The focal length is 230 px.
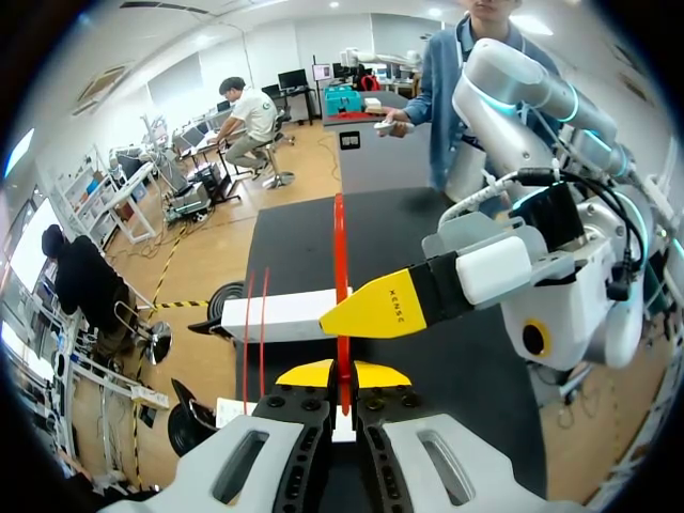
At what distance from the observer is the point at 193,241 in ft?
6.415

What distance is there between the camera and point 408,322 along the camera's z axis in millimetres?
87

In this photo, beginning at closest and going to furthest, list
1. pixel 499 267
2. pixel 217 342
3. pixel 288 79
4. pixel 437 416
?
1. pixel 437 416
2. pixel 499 267
3. pixel 217 342
4. pixel 288 79

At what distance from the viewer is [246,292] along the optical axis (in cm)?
58.4

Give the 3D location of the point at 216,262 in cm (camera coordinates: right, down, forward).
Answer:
(-114.3, -1.5, 174.9)

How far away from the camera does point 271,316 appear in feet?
1.352

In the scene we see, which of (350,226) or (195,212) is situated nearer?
(350,226)

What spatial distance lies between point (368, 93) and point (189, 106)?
14.000 ft

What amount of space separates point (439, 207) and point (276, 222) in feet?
1.908

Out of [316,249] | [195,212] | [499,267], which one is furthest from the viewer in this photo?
[195,212]

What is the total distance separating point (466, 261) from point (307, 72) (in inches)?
188.55

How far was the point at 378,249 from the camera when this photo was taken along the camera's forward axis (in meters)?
0.646

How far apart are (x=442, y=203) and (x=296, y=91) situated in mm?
3795

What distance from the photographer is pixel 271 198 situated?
7.420 feet

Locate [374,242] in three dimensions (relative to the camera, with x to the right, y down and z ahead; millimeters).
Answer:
(81, -65, 666)

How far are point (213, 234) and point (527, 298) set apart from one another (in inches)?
94.49

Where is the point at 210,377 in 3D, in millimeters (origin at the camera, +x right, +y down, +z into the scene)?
(-892, 741, 1141)

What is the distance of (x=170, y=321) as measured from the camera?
139.3 cm

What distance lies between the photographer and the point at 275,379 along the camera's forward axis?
43.4 centimetres

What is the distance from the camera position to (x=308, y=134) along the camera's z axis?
345.1cm

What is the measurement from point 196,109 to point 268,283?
559.9cm

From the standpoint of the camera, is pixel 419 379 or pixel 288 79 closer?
pixel 419 379

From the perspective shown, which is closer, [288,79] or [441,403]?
[441,403]
